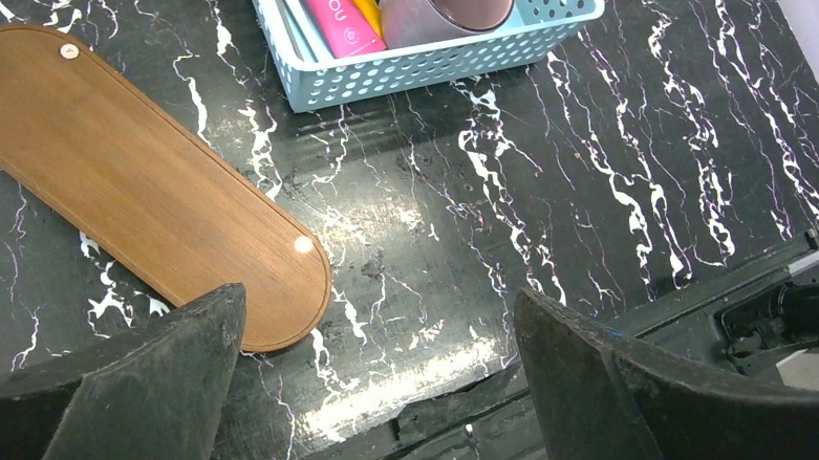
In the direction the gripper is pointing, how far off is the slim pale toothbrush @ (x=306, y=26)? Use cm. 31.8 centimeters or so.
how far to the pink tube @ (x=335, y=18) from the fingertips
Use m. Approximately 0.330 meters.
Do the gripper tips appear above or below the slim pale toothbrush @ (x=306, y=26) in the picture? In the picture, the gripper tips are below the slim pale toothbrush @ (x=306, y=26).
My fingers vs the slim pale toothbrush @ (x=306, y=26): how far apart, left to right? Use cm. Just about 6.7 centimeters left.
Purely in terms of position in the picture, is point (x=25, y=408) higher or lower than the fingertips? Point (x=25, y=408) is lower in the picture.
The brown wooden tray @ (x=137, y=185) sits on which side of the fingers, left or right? Left, that's it.
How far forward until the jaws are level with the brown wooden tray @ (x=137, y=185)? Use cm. The brown wooden tray @ (x=137, y=185): 15.1 centimeters.
